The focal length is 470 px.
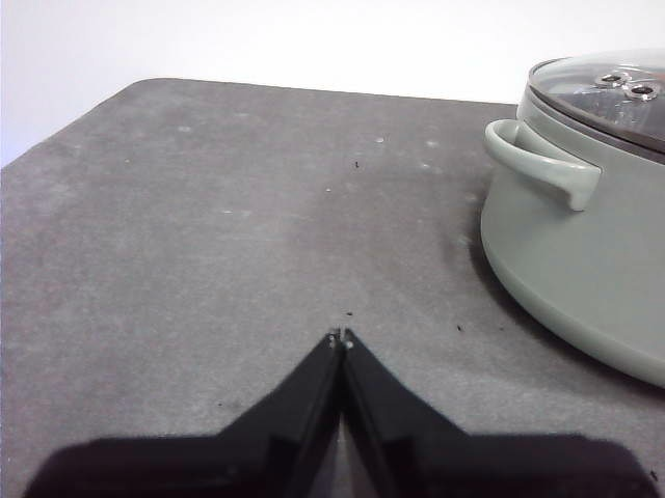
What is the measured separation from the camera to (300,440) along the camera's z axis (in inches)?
3.03

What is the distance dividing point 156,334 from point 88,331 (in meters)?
0.040

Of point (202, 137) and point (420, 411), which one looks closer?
point (420, 411)

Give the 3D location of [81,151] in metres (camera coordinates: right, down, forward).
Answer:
(-0.272, -0.103, 0.499)

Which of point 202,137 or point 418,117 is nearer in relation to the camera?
point 202,137

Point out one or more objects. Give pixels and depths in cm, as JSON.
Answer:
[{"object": "dark grey table mat", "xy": [228, 206], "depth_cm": 42.3}, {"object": "steamer", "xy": [582, 249], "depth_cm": 25.1}]

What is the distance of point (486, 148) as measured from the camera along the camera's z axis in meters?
0.263

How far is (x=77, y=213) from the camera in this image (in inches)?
15.60

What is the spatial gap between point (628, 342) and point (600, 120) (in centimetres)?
11.7

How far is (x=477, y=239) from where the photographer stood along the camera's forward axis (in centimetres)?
40.4

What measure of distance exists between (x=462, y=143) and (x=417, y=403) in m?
0.543

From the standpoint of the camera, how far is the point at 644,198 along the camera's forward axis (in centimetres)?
22.1

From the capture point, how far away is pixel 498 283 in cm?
35.2

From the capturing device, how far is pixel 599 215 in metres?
0.239

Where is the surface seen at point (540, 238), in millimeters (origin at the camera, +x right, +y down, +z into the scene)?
(116, -7, 273)

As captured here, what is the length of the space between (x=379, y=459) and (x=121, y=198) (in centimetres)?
41.0

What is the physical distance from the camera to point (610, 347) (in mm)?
258
